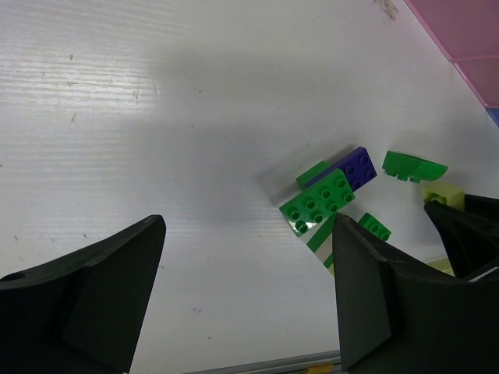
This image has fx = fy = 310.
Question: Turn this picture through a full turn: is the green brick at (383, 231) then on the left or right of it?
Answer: Right.

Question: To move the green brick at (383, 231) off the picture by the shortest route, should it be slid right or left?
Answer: Right.

